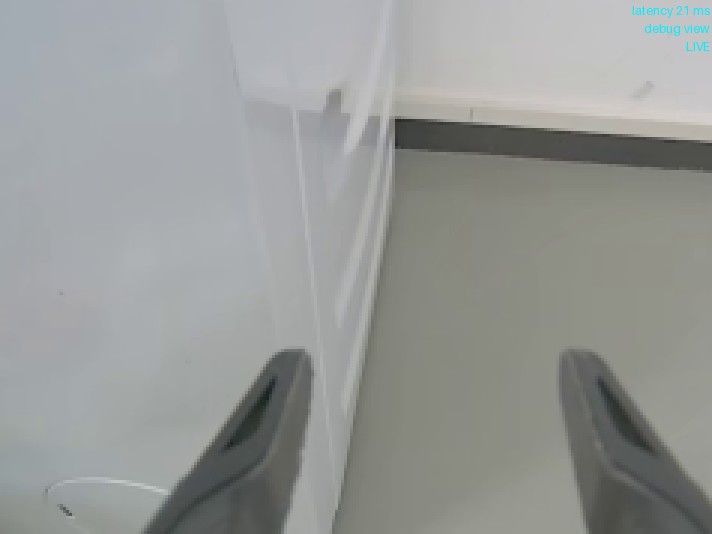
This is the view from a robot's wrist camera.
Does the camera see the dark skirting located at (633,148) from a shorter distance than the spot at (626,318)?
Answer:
no
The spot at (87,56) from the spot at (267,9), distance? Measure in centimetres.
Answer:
5.8
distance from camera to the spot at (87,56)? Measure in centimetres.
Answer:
18.7
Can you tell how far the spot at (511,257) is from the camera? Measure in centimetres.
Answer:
72.0
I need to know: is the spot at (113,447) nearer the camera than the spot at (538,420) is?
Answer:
yes
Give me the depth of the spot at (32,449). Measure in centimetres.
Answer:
35.3
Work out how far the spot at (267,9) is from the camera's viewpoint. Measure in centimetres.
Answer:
21.4
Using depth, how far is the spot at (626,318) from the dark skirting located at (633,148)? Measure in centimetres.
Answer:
29.3
